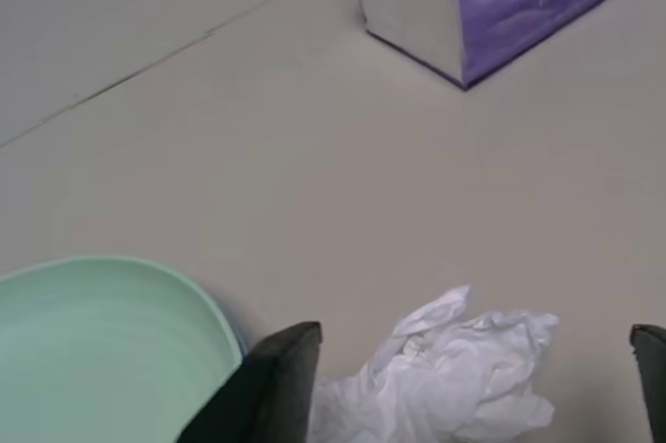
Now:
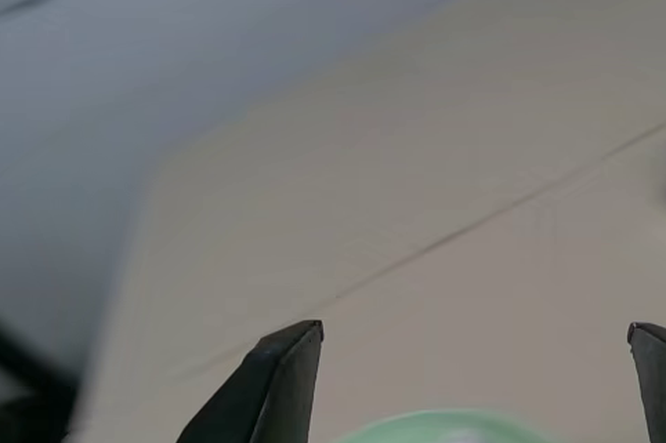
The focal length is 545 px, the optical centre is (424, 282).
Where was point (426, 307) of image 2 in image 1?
[65, 170]
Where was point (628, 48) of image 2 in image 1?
out of view
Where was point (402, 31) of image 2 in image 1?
out of view
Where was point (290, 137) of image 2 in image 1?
out of view
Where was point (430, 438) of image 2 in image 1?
[36, 309]
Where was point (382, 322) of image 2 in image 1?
[5, 196]
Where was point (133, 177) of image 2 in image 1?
out of view
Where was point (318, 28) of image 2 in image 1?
out of view
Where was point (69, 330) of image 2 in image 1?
out of view
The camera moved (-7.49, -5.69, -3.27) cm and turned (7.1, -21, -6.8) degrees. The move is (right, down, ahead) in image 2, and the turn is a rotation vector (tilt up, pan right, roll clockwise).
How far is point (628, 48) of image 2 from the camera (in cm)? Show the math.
Match in image 1: out of view, so can't triangulate
Estimated depth ≈ 54.4 cm
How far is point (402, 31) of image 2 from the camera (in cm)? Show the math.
Match in image 1: out of view, so can't triangulate
Estimated depth ≈ 89.2 cm
